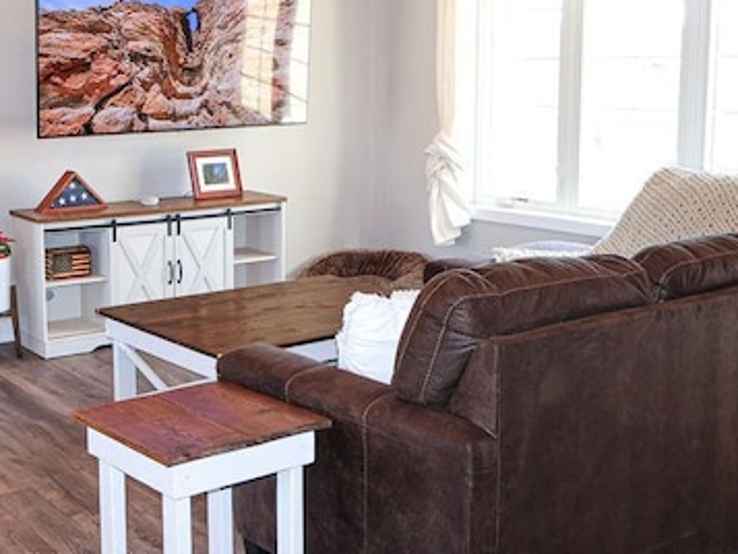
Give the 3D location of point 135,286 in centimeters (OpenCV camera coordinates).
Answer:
(-119, 5, 586)

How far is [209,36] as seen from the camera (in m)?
5.97

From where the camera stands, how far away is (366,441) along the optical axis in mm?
2757

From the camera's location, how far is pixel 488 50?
6.65 meters

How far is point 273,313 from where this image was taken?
4127mm

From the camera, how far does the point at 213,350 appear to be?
140 inches

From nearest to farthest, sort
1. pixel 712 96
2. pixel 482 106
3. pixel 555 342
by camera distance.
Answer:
pixel 555 342, pixel 712 96, pixel 482 106

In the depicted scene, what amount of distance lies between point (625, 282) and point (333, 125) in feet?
14.6

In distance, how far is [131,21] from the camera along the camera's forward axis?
5.65 metres

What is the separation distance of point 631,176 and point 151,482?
405 cm

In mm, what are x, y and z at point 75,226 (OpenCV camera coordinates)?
(-1439, -246, 5586)

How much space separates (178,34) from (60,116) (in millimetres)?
782

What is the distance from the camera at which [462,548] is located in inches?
102

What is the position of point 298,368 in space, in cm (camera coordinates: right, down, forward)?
(-18, 24, 298)

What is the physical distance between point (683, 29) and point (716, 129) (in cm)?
51

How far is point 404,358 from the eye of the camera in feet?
8.80

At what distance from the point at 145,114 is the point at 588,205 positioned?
94.0 inches

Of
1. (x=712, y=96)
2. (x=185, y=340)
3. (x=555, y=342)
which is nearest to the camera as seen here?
(x=555, y=342)

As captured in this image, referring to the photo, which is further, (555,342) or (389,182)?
(389,182)

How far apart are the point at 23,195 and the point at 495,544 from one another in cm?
398

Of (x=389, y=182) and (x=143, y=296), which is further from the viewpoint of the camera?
(x=389, y=182)

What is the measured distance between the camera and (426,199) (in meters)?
7.02

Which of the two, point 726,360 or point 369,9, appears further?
point 369,9
